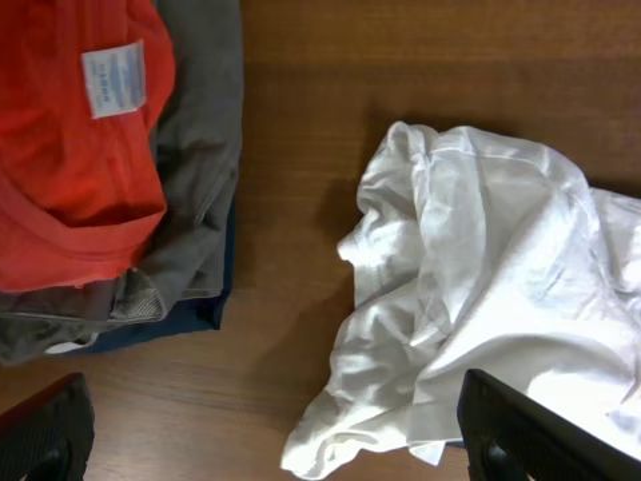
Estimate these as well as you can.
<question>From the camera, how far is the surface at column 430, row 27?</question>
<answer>30.0 cm</answer>
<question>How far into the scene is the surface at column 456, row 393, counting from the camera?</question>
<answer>27.5 cm</answer>
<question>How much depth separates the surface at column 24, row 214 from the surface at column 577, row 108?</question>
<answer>7.5 cm</answer>
